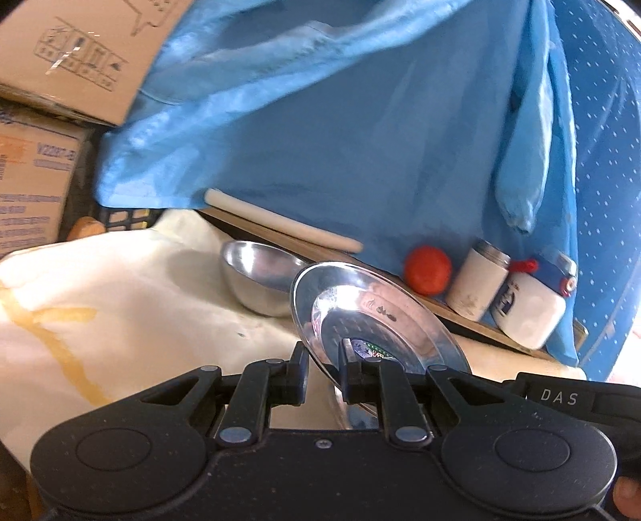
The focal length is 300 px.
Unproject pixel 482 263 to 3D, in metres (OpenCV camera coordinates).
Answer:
(0.222, -0.018, 0.379)

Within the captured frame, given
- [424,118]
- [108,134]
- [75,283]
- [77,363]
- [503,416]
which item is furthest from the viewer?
[424,118]

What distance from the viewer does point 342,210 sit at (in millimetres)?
447

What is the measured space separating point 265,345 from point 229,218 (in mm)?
206

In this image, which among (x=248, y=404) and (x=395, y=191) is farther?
(x=395, y=191)

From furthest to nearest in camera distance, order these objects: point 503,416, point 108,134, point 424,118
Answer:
point 424,118
point 108,134
point 503,416

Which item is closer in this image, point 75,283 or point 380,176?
point 75,283

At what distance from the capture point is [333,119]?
39.2 cm

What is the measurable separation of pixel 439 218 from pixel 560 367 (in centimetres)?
34.3

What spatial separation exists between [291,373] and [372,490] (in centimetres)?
6.2

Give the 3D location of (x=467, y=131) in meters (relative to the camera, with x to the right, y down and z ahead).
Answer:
(0.207, -0.209, 0.360)

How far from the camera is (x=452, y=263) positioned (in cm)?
42.6

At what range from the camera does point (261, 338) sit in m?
0.283

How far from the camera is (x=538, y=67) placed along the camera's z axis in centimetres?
27.0

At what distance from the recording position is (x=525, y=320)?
0.376m

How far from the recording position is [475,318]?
39.9cm

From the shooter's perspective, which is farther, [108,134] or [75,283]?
[108,134]

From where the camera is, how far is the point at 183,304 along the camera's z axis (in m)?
0.274

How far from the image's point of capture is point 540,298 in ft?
1.183

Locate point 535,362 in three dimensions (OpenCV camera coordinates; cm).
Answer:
(35.3, 14.4, 39.4)

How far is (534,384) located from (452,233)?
13.16 inches

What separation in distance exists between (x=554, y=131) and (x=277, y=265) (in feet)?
1.638

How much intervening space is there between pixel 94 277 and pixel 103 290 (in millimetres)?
17
